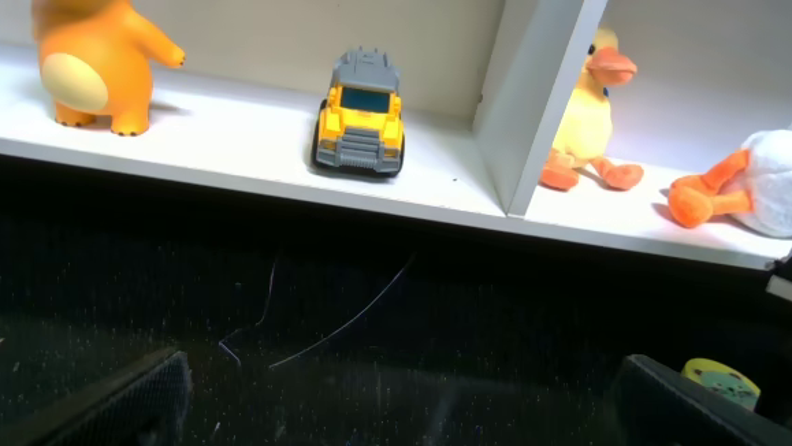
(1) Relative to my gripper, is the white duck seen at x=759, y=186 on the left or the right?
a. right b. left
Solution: a. right
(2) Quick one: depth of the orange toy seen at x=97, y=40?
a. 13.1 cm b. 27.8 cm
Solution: b. 27.8 cm
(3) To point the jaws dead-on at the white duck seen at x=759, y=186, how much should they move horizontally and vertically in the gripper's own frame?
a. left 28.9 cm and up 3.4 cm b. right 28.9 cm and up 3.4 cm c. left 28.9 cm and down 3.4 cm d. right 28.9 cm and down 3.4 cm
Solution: d. right 28.9 cm and down 3.4 cm
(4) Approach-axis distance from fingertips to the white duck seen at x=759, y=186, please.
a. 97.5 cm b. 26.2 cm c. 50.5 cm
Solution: b. 26.2 cm
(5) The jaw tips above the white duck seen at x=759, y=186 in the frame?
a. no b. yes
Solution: a. no
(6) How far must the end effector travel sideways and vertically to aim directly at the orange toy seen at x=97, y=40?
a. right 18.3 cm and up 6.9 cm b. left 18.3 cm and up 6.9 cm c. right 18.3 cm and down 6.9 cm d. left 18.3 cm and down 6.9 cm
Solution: b. left 18.3 cm and up 6.9 cm
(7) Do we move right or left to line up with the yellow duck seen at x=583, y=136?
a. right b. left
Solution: a. right
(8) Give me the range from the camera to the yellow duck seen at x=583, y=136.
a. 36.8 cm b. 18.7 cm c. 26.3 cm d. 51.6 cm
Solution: a. 36.8 cm
